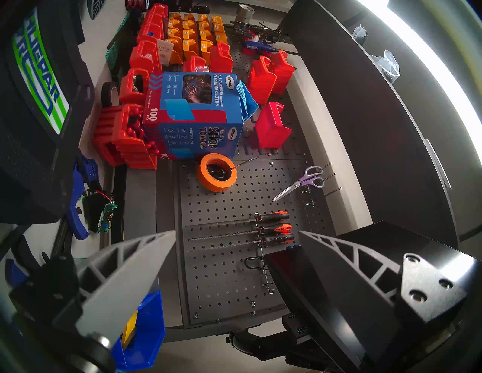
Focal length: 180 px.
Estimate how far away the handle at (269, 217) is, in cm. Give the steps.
Physical size: about 10.5 cm
Edges: (256, 220), (289, 214)
Size in the image = sqrt((289 - 256)^2 + (220 - 214)^2) = 34 px
Distance = focal length * physical size / size in the image = 180 * 10.5 / 34 = 55.6 cm
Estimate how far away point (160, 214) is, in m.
0.515
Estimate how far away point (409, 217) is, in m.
0.482
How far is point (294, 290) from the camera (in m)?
0.264
